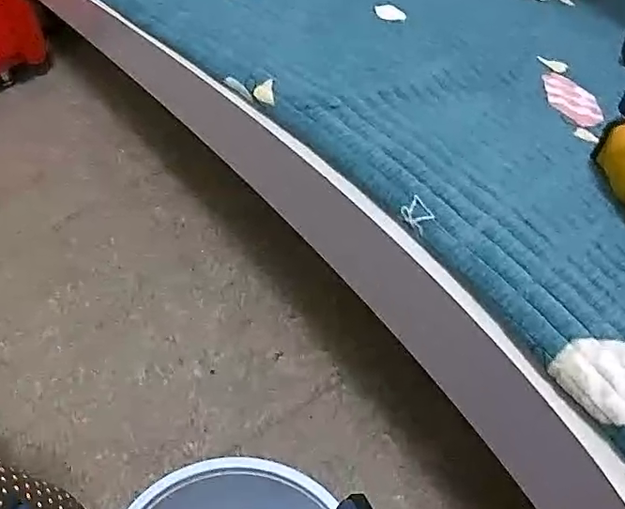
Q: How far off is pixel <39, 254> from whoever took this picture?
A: Roughly 100.9cm
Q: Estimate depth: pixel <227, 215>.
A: Roughly 105.7cm
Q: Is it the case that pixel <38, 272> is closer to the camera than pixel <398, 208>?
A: No
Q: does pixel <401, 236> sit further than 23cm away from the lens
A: Yes
